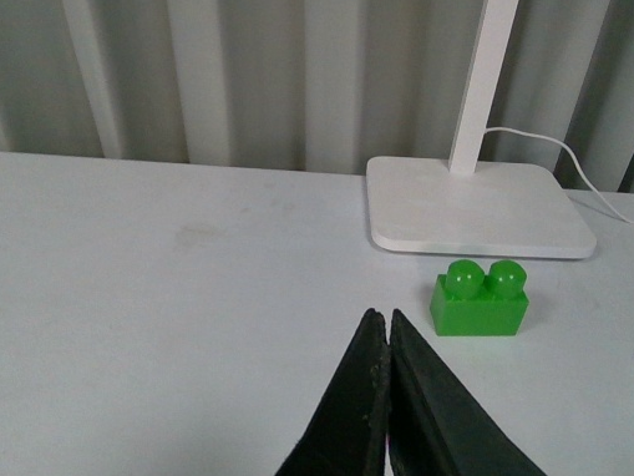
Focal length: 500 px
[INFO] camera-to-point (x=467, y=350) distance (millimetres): 373
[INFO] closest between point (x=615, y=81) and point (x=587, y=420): point (x=587, y=420)
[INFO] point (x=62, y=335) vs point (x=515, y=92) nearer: point (x=62, y=335)
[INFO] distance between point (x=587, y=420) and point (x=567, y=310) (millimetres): 110
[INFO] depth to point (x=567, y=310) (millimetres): 413
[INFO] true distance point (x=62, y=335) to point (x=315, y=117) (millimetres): 365
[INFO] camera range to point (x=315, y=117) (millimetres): 602
